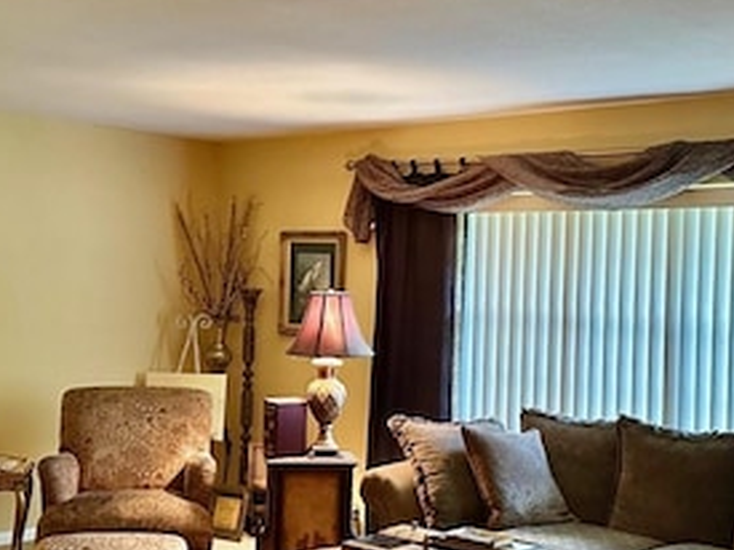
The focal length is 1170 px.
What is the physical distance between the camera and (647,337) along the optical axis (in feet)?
18.0

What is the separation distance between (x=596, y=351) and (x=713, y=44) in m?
2.03

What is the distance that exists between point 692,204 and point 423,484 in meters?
1.74

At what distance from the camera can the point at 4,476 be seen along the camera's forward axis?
17.7ft

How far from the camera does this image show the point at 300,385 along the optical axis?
270 inches

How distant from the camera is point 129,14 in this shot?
3.76 m

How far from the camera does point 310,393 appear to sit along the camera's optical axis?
5582 millimetres

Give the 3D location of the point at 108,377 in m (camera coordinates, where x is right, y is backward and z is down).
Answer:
(-1.52, -6.81, 0.60)

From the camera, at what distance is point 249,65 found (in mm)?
4596

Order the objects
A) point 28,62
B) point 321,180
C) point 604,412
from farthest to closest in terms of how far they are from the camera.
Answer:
1. point 321,180
2. point 604,412
3. point 28,62

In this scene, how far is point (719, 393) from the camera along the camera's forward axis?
5.21 metres

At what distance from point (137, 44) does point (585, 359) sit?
2.70 meters

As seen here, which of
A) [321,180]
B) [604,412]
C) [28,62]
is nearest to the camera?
[28,62]

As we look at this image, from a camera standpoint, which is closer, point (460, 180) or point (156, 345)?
point (460, 180)

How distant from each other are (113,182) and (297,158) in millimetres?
1078

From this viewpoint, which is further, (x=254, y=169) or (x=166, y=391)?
(x=254, y=169)

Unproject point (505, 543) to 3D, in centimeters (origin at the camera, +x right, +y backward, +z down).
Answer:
(43, -365, 84)

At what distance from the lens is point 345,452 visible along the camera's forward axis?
598 cm

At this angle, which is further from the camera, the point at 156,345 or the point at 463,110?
the point at 156,345

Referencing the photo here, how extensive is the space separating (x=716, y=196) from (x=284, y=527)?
2427 millimetres

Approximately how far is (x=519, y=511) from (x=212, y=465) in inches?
61.2

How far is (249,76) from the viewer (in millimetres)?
4834

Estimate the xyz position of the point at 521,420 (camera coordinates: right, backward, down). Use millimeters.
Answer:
(727, -5493, 686)
